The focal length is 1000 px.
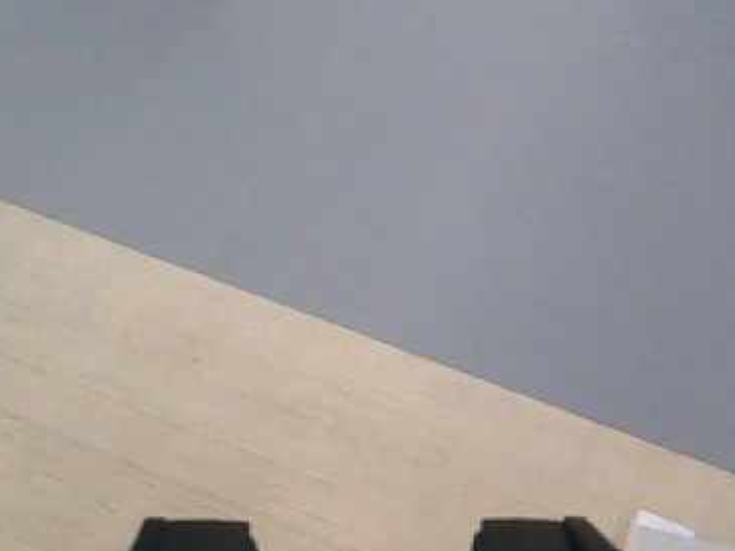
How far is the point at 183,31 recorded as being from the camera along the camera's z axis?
1.826 metres

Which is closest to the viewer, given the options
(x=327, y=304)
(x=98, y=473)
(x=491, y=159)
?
(x=98, y=473)

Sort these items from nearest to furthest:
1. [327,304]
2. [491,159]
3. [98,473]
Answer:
[98,473] → [327,304] → [491,159]

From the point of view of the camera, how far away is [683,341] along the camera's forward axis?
4.850 ft

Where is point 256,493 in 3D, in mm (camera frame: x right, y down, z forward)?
(-131, 259, 1188)

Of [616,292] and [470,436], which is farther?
[616,292]

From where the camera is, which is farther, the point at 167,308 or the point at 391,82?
the point at 391,82

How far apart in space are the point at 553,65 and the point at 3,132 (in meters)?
0.993

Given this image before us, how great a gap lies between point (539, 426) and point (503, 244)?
1.140 feet

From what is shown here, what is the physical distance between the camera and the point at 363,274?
147.0 centimetres

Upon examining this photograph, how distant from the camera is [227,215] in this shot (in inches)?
59.67

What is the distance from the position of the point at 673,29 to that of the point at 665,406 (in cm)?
99.0

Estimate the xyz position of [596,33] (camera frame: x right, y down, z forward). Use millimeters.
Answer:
(453, -478, 2021)

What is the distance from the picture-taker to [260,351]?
134.0 cm

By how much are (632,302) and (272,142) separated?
2.051 ft

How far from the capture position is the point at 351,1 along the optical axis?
1979mm

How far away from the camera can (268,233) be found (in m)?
1.501

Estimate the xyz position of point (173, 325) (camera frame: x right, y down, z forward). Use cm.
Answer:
(-25.9, 6.7, 135.1)

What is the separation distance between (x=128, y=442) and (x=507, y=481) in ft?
1.538

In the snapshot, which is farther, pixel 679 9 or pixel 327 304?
pixel 679 9

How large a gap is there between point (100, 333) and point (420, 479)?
1.512 ft

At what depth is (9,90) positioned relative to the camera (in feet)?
5.420

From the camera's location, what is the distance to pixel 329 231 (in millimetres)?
1523
